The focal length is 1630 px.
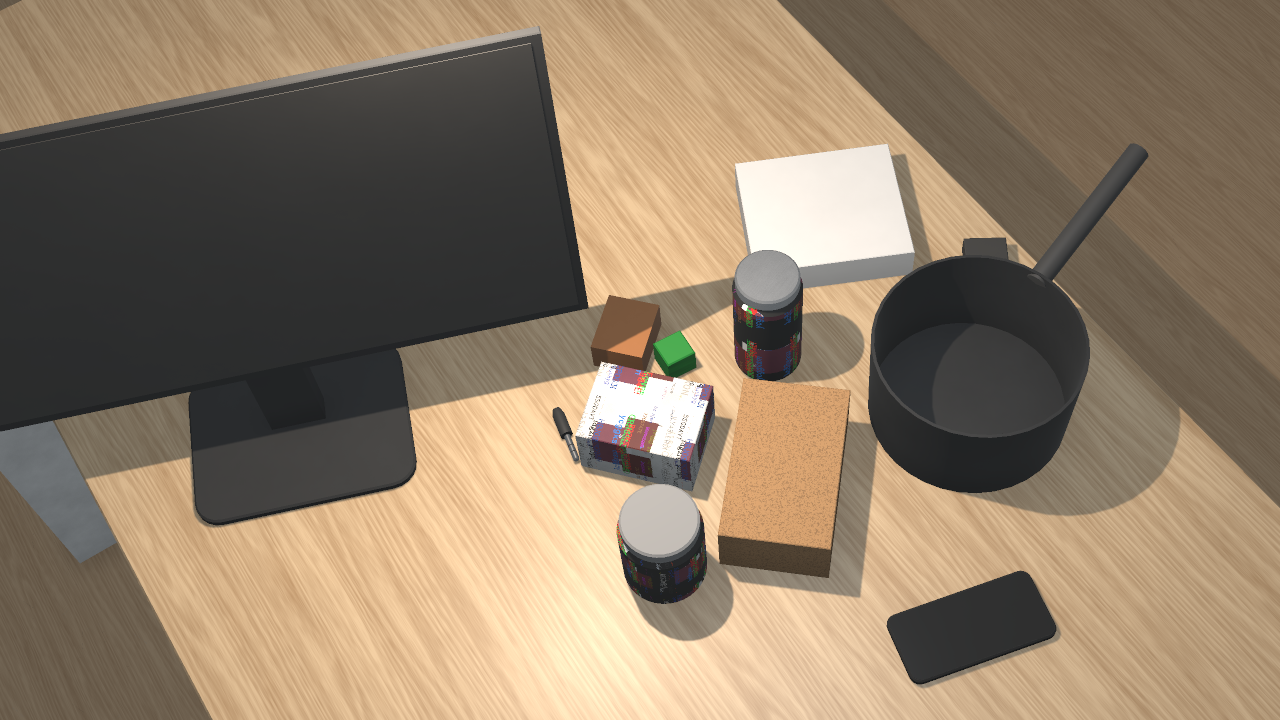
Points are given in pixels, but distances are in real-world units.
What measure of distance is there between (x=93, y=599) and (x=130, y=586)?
60mm

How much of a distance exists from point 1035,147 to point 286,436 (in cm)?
172.6

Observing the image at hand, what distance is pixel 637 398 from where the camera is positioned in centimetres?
156.6

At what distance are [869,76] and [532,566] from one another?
5.669ft

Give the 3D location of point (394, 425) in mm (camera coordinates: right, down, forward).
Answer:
(-245, 65, 1630)

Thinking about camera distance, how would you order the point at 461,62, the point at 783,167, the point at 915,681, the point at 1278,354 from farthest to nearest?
the point at 1278,354
the point at 783,167
the point at 915,681
the point at 461,62

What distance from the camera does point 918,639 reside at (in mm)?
1477

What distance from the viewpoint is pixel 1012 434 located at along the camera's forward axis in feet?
4.787

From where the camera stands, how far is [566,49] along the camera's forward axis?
189.1 cm

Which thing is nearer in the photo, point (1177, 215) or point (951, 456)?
point (951, 456)

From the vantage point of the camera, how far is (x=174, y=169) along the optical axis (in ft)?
4.186

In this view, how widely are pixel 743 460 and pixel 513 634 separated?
268 millimetres

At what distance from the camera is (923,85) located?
9.871 ft

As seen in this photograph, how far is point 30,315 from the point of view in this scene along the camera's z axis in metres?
1.391

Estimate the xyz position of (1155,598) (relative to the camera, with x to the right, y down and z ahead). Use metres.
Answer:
(0.471, 0.218, 1.490)

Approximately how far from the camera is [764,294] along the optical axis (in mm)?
1521

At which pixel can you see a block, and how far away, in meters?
(626, 333), 1.638 meters
